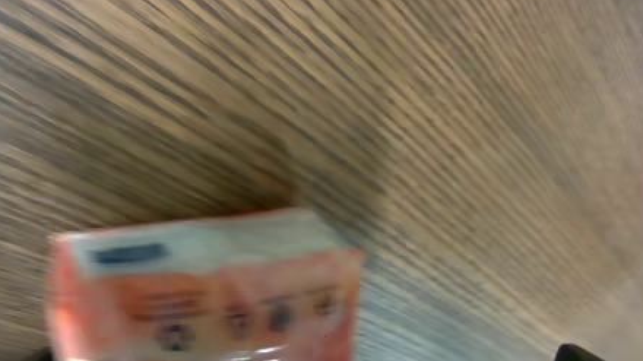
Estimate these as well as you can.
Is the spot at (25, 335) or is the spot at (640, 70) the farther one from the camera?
the spot at (640, 70)
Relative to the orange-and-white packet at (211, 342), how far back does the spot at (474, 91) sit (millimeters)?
~54 millimeters
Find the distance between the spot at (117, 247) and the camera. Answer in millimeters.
~85 millimeters
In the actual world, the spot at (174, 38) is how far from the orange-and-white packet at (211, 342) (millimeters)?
~54 millimeters
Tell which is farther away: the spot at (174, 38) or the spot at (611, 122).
the spot at (611, 122)
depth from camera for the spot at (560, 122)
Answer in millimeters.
~154 millimeters
